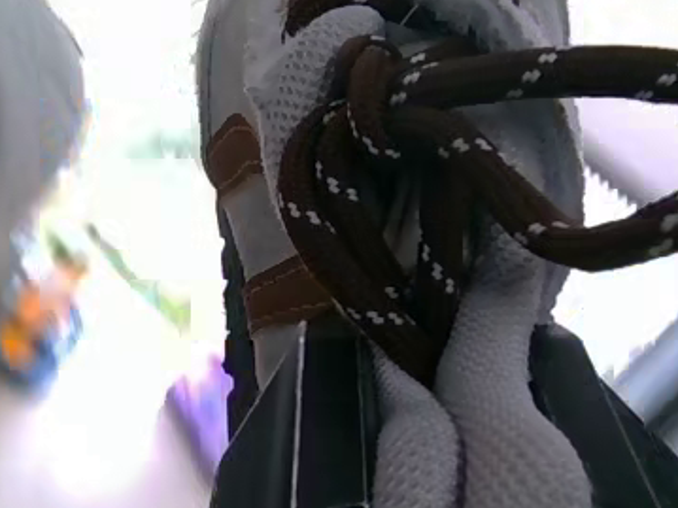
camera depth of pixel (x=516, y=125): 0.079 m.
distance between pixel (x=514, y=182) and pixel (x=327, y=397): 0.027 m.
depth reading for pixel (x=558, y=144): 0.081 m.
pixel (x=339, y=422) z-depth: 0.065 m.
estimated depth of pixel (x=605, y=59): 0.068 m.
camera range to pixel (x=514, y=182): 0.070 m.
